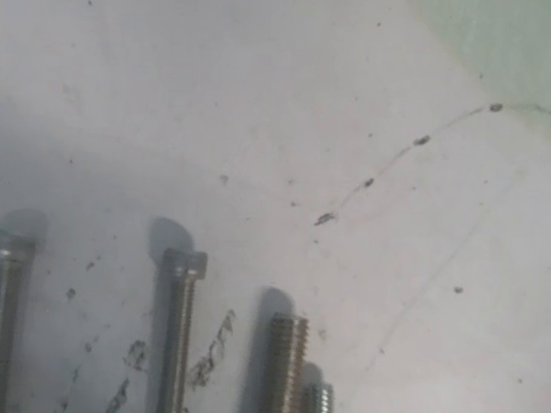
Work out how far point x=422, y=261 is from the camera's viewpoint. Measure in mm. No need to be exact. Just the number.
125

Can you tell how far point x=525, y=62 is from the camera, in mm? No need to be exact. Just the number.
143

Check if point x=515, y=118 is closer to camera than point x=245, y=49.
No

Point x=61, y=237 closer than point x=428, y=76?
Yes

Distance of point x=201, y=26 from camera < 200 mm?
Yes

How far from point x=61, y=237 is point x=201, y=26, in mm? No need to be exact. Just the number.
50

